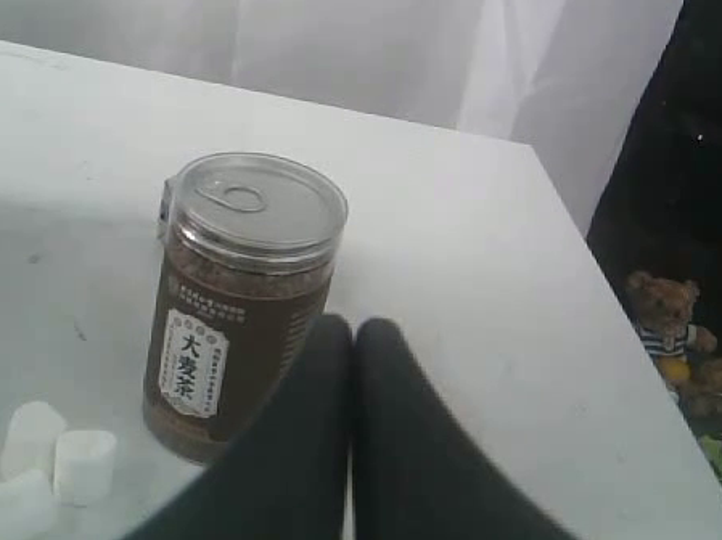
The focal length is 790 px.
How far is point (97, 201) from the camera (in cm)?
52.7
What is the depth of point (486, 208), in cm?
64.9
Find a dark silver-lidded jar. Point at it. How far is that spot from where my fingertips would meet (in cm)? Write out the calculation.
Where the fingertips would meet: pixel (350, 376), depth ≈ 12.0 cm
Dark silver-lidded jar: pixel (235, 294), depth ≈ 31.3 cm
Ahead = object depth - fingertip depth = 31.3 - 12.0 = 19.3 cm
Right of the fingertips ≈ -4.6 cm
Down from the fingertips ≈ 1.9 cm
Distance = √(ahead² + right² + down²) = √(19.3² + (-4.6)² + 1.9²) = 19.9 cm
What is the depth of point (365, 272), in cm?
52.4
